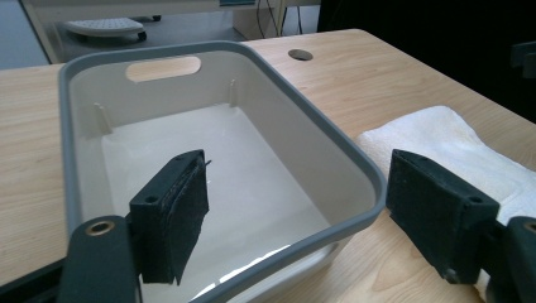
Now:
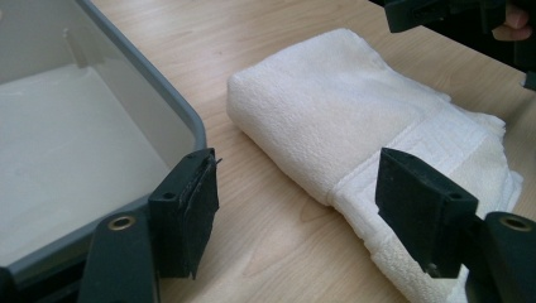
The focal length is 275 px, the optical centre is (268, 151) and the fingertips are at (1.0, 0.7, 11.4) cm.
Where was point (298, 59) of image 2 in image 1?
[414, 128]
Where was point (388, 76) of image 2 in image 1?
[483, 150]
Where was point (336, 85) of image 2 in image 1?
[445, 152]
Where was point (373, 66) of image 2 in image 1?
[470, 140]
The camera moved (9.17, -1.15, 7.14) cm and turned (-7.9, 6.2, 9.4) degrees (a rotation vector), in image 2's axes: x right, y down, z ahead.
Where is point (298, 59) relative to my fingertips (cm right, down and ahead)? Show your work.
In image 1: (414, 128)
Lens distortion: small
Corrected for the turn = (414, 128) rotated by (7.9, -6.2, -9.4) degrees = (373, 70)
Disparity in x = 373 - 298 = 75 px
Pixels from centre = 373 - 268 = 105 px
Depth = (focal length * move right - pixels from centre * move ahead) / disparity = (275 * 9.17 - 105 * 7.14) / 75 = (2521.75 - 749.7) / 75 = 1772.05 / 75 = 23.6 cm
Right of the camera = (x - centre x) * depth / focal length = (298 - 268) * 23.6 / 275 = 2.6 cm
Down from the camera = (y - centre y) * depth / focal length = (59 - 151) * 23.6 / 275 = -7.9 cm
Offset = (right, down, depth) - fingertips = (2.6, -7.9, 23.6) - (1.0, 0.7, 11.4) = (1.6, -8.6, 12.2) cm
If I closed now, would that point be between the fingertips? no
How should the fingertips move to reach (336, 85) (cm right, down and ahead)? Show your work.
In image 1: (445, 152)
Lens distortion: small
Corrected for the turn = (445, 152) rotated by (7.9, -6.2, -9.4) degrees = (403, 90)
Disparity in x = 403 - 336 = 67 px
Pixels from centre = 403 - 268 = 135 px
Depth = (focal length * move right - pixels from centre * move ahead) / disparity = (275 * 9.17 - 135 * 7.14) / 67 = (2521.75 - 963.9) / 67 = 1557.85 / 67 = 23.3 cm
Right of the camera = (x - centre x) * depth / focal length = (336 - 268) * 23.3 / 275 = 5.8 cm
Down from the camera = (y - centre y) * depth / focal length = (85 - 151) * 23.3 / 275 = -5.6 cm
Offset = (right, down, depth) - fingertips = (5.8, -5.6, 23.3) - (1.0, 0.7, 11.4) = (4.8, -6.3, 11.9) cm
If I closed now, would that point be between the fingertips? no
